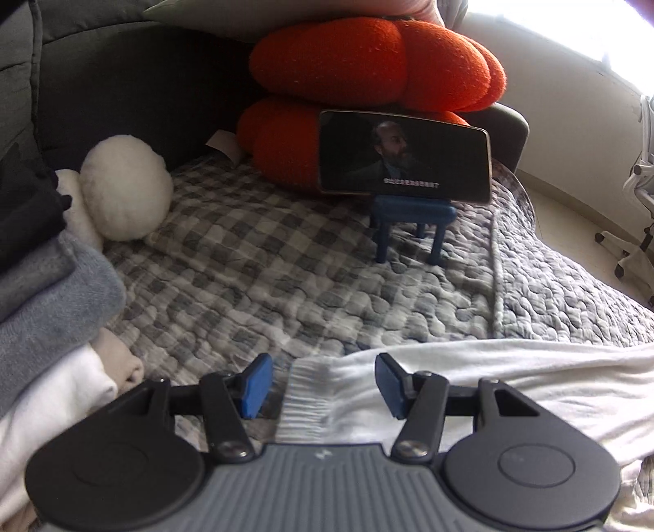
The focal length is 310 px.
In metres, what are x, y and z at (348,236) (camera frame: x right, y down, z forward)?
(0.024, -0.047, 0.277)

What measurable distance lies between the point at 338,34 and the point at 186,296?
0.298 m

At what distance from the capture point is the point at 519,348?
7.25 inches

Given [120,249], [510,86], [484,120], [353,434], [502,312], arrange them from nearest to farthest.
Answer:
[353,434], [502,312], [120,249], [484,120], [510,86]

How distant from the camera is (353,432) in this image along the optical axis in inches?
6.24

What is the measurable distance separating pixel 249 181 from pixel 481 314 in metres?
0.307

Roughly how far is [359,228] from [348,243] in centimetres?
2.4

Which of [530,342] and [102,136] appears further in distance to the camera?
[102,136]

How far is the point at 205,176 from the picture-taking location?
14.40 inches

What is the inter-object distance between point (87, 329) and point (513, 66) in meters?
2.180

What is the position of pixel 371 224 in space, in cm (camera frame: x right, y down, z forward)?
(4.9, -6.3, 29.7)

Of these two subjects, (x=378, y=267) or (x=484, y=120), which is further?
(x=484, y=120)

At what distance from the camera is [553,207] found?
4.820 feet

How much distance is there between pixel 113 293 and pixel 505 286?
0.939 feet

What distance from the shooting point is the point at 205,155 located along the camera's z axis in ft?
1.355

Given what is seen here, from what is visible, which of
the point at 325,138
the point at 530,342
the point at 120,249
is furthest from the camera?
the point at 120,249

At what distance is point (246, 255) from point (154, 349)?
0.111 m

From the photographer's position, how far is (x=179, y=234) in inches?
10.42

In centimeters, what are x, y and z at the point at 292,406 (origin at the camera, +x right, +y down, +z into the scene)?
(-1.8, 7.0, 17.3)

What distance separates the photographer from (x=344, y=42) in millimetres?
234

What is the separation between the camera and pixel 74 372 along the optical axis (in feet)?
0.365

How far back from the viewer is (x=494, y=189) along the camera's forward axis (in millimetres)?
412
